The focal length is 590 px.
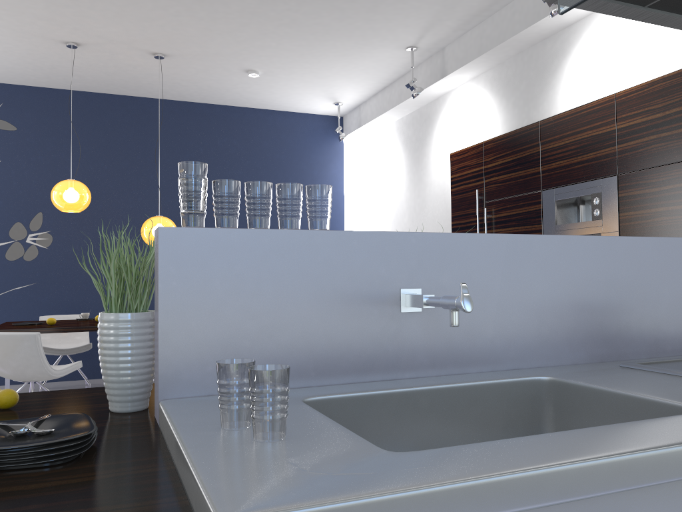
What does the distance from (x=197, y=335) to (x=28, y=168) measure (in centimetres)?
662

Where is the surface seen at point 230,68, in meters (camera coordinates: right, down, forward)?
(-1.21, -2.06, 6.50)

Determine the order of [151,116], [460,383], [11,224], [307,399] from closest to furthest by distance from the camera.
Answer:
[307,399]
[460,383]
[11,224]
[151,116]

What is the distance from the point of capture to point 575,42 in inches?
187

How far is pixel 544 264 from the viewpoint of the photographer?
1756 mm

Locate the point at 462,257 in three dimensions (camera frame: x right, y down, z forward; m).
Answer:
(0.34, 0.00, 1.65)

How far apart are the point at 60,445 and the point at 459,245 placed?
1087 mm

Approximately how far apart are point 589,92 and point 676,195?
1.20 meters

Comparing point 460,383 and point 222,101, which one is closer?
point 460,383

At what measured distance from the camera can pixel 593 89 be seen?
4567mm

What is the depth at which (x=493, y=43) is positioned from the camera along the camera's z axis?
5237mm

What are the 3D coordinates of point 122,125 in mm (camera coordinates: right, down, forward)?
(-2729, -1632, 7366)

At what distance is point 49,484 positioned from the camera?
37.2 inches

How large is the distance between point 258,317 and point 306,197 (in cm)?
34

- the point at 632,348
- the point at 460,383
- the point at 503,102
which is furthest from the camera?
the point at 503,102

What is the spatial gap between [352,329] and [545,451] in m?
0.69

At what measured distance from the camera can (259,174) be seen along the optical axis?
26.2 feet

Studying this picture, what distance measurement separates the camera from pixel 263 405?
38.0 inches

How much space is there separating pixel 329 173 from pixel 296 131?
0.75 m

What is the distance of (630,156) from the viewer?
417 centimetres

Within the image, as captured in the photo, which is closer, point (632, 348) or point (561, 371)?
point (561, 371)

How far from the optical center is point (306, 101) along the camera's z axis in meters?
7.75

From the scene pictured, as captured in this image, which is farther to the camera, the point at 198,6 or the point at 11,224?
the point at 11,224
